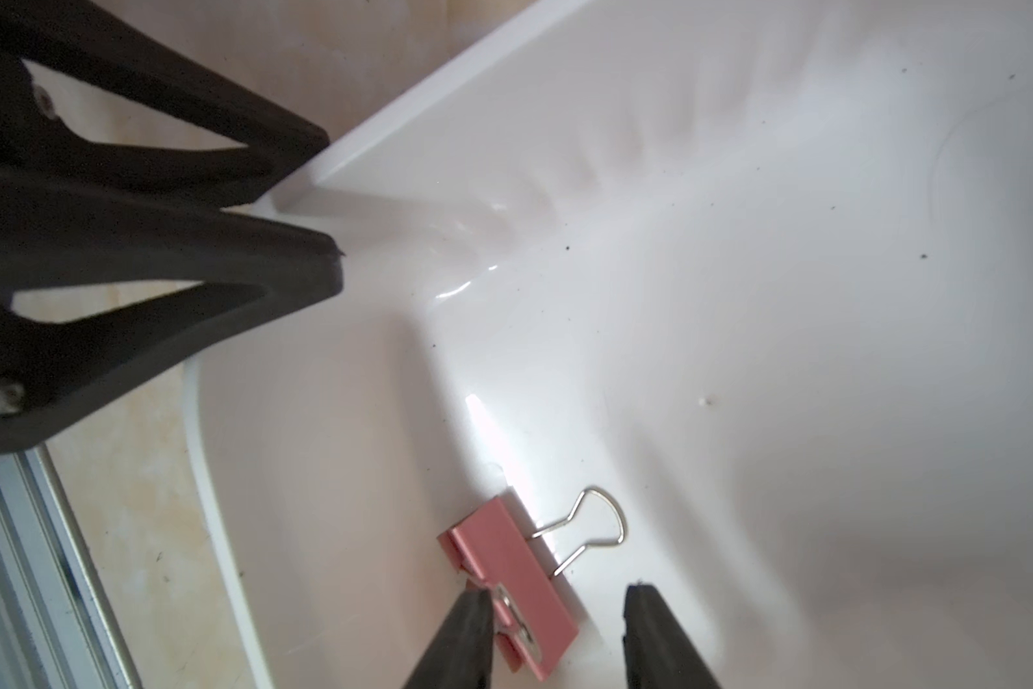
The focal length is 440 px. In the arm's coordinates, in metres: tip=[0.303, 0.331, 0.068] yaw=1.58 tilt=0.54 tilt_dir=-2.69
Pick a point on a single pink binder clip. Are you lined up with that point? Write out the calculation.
Single pink binder clip: pixel (513, 579)
Spot straight below the gripper: (594, 539)
Offset right in the picture ≈ -0.024 m
Offset up in the picture ≈ -0.011 m
Picture right, in the arm's axes = (cos(yaw), sin(yaw)) = (cos(1.58), sin(1.58)) = (-0.009, 1.000)
Picture up, in the arm's axes = (-sin(yaw), cos(yaw)) = (-1.000, -0.009)
Move = offset right * picture right + offset up * picture up = -0.024 * (-0.009, 1.000) + (-0.011) * (-1.000, -0.009) = (0.011, -0.024) m
New position = tip + move = (0.303, 0.331) + (0.011, -0.024) = (0.314, 0.307) m
Length of the move = sqrt(0.011^2 + (-0.024)^2) = 0.026 m
Lined up (within 0.02 m)? 0.026 >= 0.02, so no
